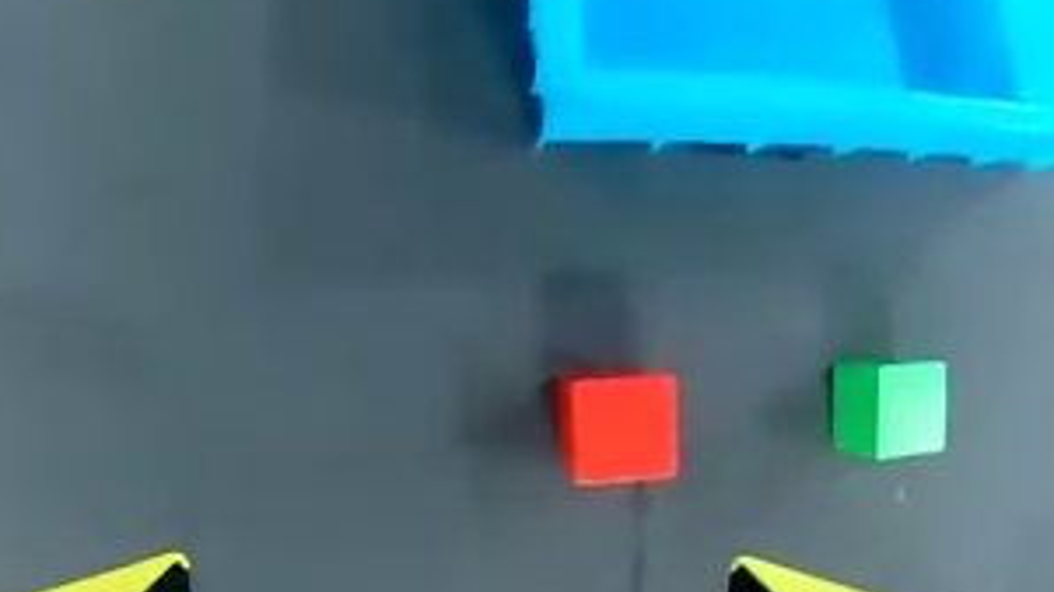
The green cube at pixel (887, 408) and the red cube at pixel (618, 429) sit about 8.9 centimetres from each other.
